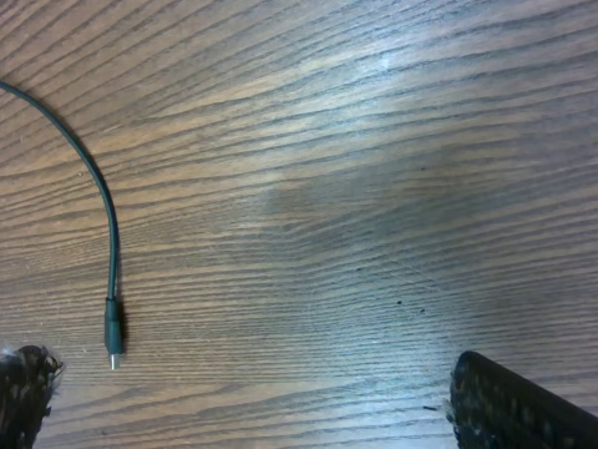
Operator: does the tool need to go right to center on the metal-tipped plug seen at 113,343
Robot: no
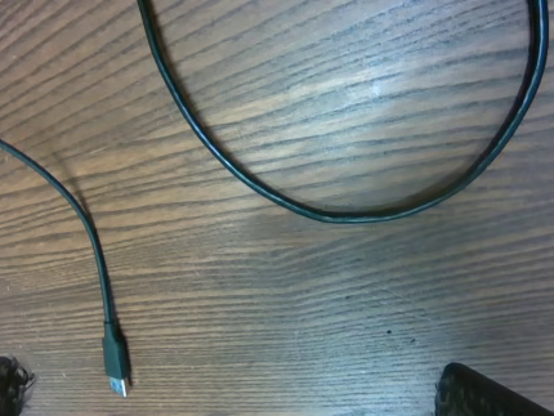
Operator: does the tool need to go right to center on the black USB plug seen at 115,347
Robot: no
